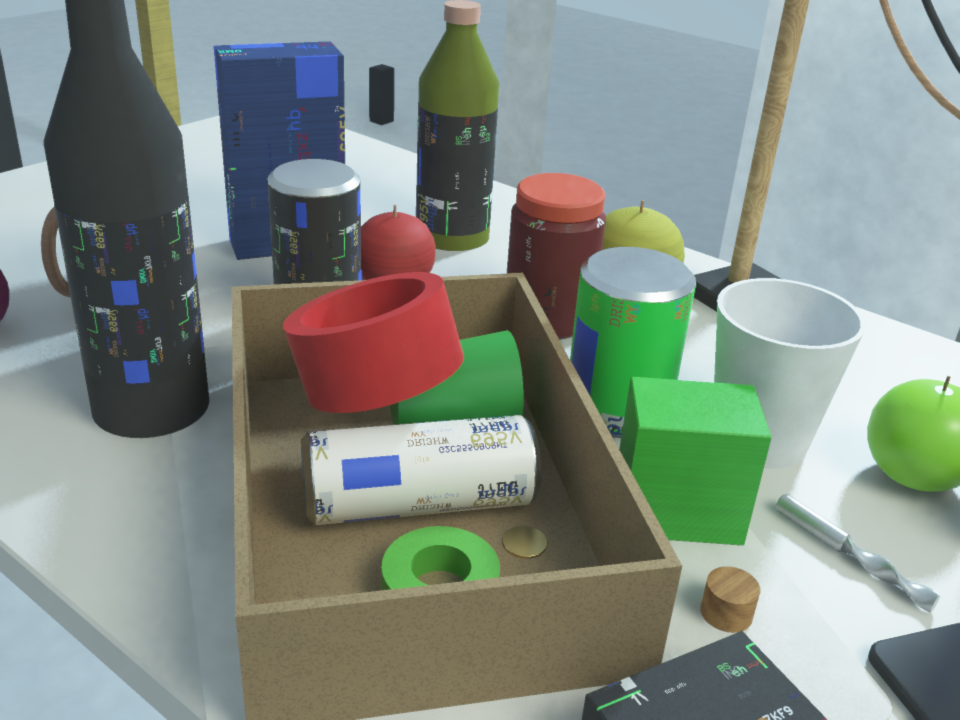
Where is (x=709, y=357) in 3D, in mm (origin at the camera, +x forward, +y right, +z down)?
(774, 177, -2)

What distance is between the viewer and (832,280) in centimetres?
213.2

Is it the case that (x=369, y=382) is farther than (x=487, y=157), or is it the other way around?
(x=487, y=157)

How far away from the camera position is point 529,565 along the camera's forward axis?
561 mm

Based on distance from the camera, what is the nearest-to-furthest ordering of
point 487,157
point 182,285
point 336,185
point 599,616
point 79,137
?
point 599,616 → point 79,137 → point 182,285 → point 336,185 → point 487,157

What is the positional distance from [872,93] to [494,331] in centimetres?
150.3

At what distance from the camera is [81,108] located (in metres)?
0.55

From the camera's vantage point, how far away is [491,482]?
570 mm

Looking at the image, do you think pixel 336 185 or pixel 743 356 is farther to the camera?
pixel 336 185

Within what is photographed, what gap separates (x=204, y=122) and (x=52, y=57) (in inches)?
138.34

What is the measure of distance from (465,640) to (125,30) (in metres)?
0.37

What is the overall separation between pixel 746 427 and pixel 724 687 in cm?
15.5

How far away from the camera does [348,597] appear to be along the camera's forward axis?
0.43 m

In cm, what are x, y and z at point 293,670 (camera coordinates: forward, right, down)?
(44.5, -8.2, 13.7)

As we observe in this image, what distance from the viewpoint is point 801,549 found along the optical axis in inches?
23.27

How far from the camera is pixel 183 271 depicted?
0.61 metres

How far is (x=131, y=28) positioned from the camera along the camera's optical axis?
4670 millimetres
